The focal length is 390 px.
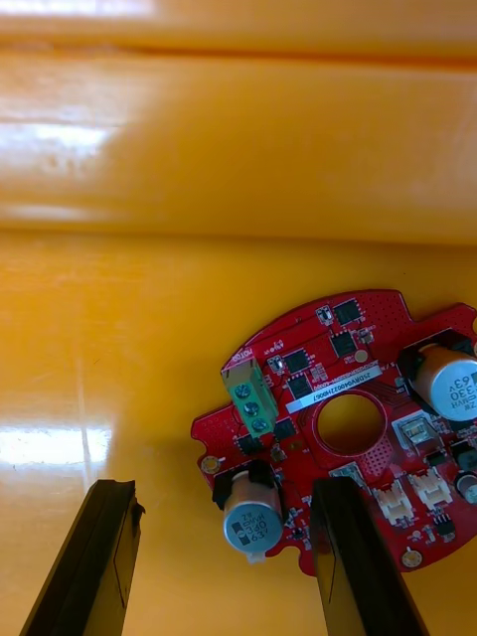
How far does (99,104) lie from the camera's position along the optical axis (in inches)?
3.39

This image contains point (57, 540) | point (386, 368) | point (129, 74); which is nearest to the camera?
point (129, 74)

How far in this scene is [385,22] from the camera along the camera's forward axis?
0.083 metres

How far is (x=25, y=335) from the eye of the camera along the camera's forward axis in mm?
110

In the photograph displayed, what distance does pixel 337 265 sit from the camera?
0.103 m

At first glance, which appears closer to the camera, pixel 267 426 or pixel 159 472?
pixel 267 426

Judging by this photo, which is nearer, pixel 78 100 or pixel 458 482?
pixel 78 100

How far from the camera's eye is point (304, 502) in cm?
11.6

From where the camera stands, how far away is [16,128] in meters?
0.087

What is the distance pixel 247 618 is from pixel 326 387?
3.98 inches

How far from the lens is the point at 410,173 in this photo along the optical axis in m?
0.088

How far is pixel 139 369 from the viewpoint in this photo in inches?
4.46

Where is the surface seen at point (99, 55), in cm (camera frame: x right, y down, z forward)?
(-2.8, -5.5, 8.4)

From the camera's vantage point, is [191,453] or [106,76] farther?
[191,453]

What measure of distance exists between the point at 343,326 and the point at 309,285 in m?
0.014

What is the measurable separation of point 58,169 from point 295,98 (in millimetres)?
56

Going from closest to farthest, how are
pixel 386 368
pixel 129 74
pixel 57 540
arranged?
pixel 129 74
pixel 386 368
pixel 57 540

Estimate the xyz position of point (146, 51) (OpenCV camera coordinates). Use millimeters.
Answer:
(-18, -56, 84)

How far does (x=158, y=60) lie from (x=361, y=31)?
0.044 meters

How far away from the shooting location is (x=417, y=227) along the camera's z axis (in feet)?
0.310

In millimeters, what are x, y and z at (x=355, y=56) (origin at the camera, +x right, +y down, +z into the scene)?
(27, -54, 83)

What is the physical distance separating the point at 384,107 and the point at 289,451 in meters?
0.091

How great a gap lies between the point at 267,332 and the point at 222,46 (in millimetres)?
68
